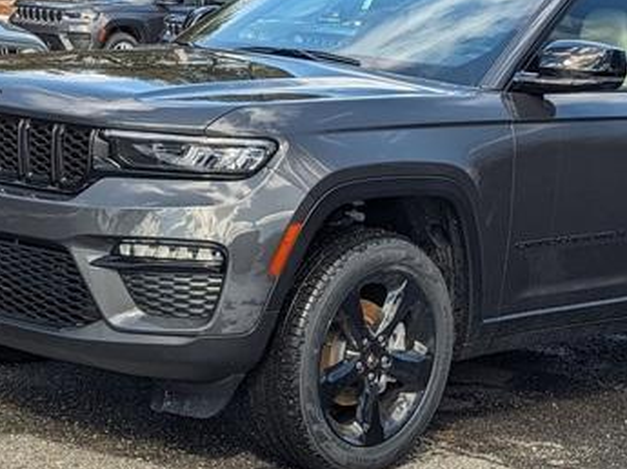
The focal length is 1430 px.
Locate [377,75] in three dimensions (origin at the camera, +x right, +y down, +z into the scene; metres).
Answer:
(0.22, -0.55, 4.93)

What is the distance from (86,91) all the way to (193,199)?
0.50 m

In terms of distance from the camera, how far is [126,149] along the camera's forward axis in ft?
13.7

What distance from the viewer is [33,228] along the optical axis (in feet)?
13.9

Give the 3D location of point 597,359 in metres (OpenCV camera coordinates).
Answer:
(1.34, 0.59, 6.67)

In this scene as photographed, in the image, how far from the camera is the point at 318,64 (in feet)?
16.5

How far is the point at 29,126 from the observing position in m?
4.33

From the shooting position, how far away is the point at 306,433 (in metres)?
4.38

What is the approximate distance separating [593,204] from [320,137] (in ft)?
4.39

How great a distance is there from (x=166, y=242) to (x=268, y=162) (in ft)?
1.25

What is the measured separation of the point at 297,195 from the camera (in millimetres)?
4220

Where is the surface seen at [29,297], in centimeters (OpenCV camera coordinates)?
(-85, 19, 435)

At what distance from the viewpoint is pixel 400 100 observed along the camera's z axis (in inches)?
181

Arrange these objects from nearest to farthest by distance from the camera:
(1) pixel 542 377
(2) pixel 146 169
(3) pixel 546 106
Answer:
(2) pixel 146 169
(3) pixel 546 106
(1) pixel 542 377

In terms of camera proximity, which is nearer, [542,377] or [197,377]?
[197,377]

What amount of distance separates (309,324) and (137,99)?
0.85m

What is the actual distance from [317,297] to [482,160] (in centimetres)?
81

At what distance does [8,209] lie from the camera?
14.2 feet

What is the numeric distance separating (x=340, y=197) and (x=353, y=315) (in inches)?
16.0

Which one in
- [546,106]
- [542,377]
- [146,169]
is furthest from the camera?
[542,377]

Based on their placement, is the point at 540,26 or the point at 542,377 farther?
the point at 542,377

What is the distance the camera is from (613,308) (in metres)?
5.42
